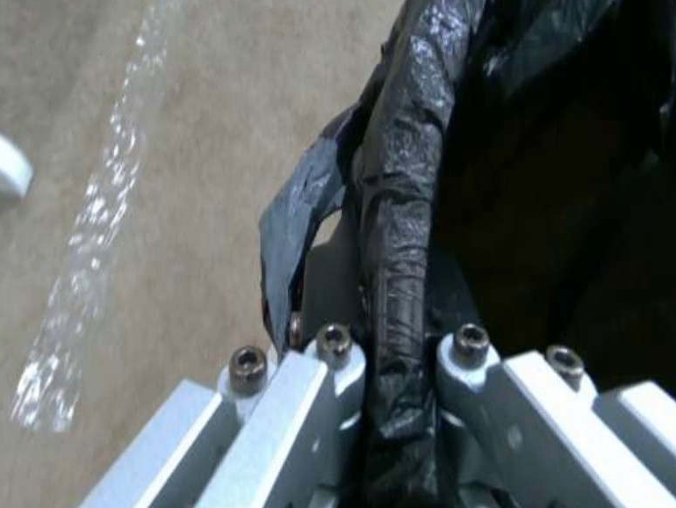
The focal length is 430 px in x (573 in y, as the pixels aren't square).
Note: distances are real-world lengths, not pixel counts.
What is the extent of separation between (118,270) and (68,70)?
211 millimetres

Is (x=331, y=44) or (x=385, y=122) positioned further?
(x=331, y=44)

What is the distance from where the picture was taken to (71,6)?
0.540 metres

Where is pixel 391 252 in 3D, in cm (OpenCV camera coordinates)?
(1.3, 0.0, 10.2)

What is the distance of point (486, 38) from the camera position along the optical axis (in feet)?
0.436

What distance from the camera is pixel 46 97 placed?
1.593 ft

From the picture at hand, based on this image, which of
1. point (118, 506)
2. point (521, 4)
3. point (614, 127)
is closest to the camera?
point (118, 506)

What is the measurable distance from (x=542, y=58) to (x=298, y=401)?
0.125m

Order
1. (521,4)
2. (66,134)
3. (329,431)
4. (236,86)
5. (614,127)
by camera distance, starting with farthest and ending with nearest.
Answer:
(236,86)
(66,134)
(614,127)
(521,4)
(329,431)

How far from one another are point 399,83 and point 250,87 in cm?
52.7

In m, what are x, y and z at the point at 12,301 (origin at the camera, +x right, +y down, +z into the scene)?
(-0.310, 0.034, 0.403)

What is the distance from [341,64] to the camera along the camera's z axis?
0.681 meters

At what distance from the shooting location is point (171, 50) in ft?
1.879

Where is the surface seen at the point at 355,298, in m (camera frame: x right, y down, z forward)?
(0.005, 0.009, 0.111)

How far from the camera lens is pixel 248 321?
0.475 meters

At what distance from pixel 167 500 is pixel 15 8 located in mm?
628

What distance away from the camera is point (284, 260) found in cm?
13.8

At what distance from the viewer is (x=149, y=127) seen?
0.519m

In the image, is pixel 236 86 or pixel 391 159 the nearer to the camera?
pixel 391 159

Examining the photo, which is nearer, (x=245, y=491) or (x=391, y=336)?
(x=245, y=491)

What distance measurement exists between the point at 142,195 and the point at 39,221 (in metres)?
0.102

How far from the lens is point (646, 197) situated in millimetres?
183
